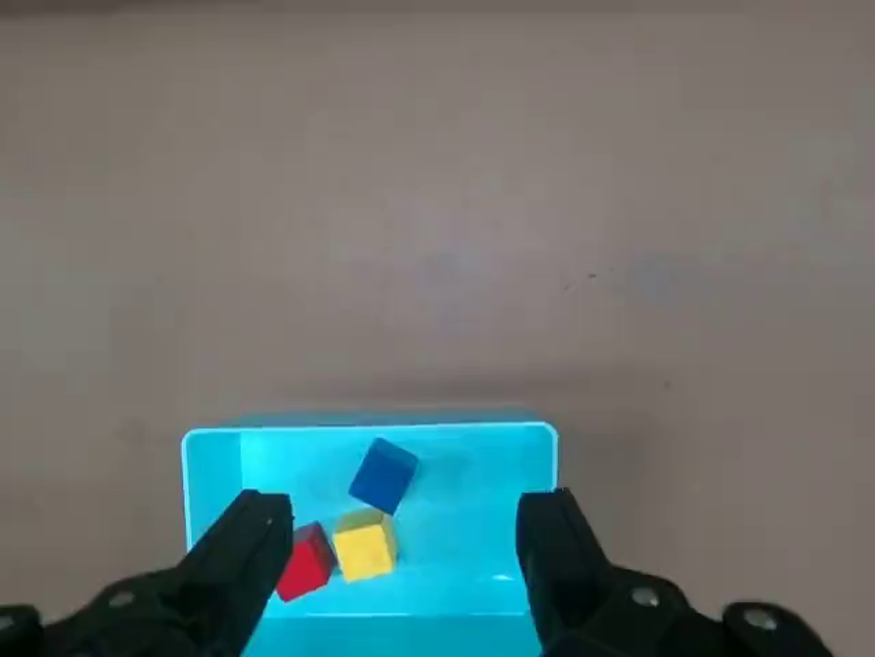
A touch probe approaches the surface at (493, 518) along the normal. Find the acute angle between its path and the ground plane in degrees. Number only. 89
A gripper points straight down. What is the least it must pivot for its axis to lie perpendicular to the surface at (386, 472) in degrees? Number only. 9
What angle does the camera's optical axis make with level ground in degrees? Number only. 86
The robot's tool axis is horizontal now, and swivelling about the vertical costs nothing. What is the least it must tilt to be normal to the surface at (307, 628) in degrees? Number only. 7
